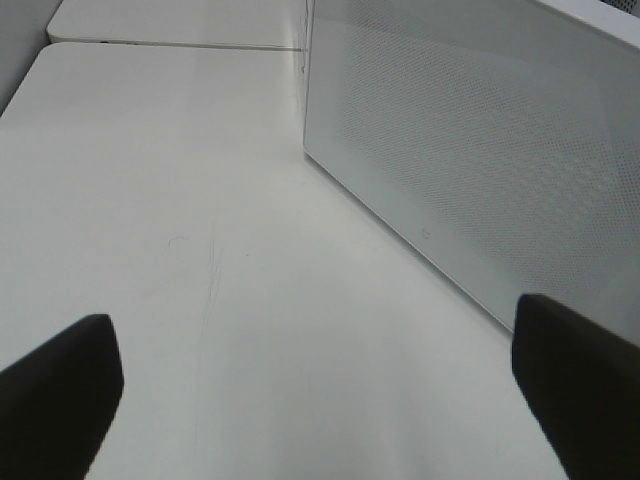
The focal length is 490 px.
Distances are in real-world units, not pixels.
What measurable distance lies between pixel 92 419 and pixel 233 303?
12.28 inches

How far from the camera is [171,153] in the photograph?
1.764 feet

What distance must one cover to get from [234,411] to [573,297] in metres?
0.250

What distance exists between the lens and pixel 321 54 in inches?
17.30

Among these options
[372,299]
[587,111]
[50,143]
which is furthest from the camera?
[50,143]

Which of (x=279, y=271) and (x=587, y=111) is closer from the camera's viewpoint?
(x=587, y=111)

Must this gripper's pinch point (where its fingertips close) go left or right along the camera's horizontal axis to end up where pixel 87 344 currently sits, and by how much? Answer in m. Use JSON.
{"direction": "left", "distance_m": 0.049}

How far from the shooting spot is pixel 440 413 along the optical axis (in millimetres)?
367

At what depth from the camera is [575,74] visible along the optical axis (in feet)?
0.887

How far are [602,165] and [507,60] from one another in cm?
8.2

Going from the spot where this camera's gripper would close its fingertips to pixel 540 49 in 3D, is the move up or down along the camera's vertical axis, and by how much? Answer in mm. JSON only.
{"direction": "up", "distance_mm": 127}

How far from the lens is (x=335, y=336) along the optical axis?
0.403 m

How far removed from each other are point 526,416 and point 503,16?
0.281 m

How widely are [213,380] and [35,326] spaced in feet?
0.489

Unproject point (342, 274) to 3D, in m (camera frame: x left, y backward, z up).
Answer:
(-0.022, -0.446, -0.051)

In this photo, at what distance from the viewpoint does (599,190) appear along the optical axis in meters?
0.289

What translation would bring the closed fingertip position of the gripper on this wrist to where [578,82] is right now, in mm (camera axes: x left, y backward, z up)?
(-142, -151, 106)

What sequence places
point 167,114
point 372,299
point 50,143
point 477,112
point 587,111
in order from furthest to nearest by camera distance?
point 167,114, point 50,143, point 372,299, point 477,112, point 587,111

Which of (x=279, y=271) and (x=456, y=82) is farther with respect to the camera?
(x=279, y=271)

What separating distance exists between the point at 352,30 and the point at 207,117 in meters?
0.250

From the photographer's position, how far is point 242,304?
41.7 centimetres

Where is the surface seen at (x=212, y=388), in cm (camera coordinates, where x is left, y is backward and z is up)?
(7.8, -36.7, -12.6)

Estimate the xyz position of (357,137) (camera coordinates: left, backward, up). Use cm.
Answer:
(-3.6, -45.1, 7.4)

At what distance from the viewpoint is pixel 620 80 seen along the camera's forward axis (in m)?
0.254

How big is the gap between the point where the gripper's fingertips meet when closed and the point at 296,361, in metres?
0.278

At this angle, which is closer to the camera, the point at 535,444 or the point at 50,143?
the point at 535,444

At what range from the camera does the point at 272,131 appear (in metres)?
0.576
